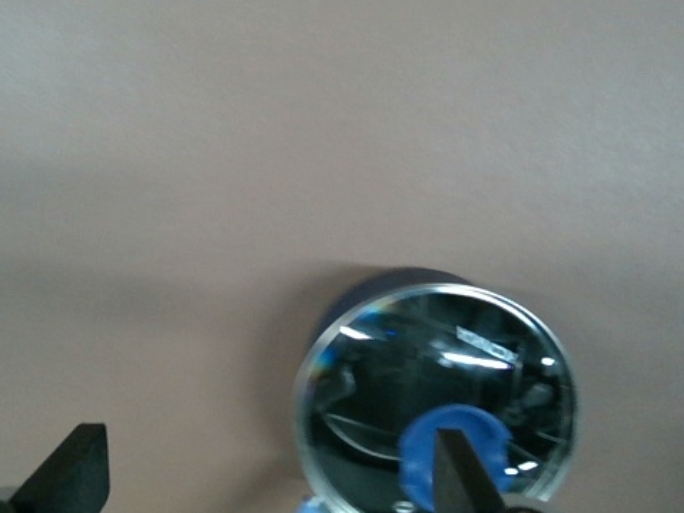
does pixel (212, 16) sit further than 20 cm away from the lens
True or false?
true
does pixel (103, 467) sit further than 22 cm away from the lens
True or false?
false
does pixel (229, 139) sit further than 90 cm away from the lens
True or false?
false
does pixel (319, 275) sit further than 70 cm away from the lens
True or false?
false
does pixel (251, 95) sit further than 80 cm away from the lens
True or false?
false
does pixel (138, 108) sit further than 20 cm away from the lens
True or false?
true
